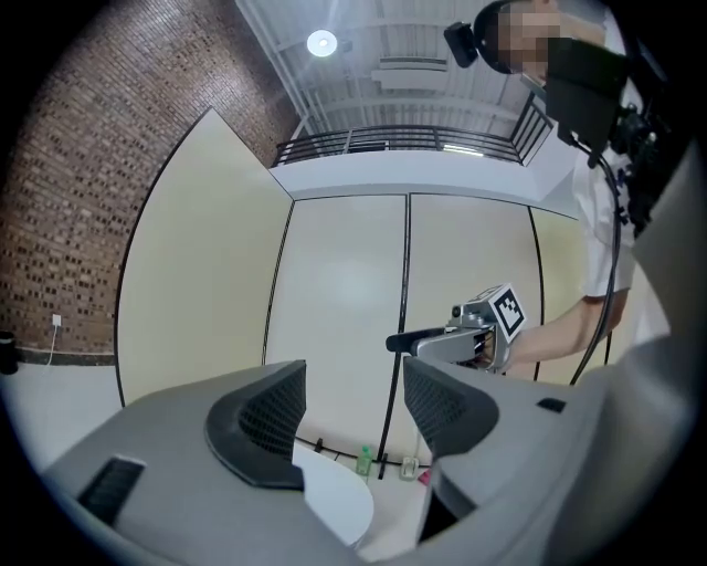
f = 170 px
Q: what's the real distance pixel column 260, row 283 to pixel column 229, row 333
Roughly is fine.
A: about 36 cm
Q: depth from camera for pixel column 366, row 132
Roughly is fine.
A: about 231 cm
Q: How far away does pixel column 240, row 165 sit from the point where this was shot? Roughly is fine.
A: about 69 cm
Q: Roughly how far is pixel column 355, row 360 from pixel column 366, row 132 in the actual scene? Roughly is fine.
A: about 332 cm
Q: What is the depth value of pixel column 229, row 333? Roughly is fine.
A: about 75 cm
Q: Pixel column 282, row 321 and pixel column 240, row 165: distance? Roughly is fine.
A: about 97 cm
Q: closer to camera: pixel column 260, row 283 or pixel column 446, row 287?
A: pixel column 446, row 287
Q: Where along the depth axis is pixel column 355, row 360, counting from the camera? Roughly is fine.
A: about 89 cm
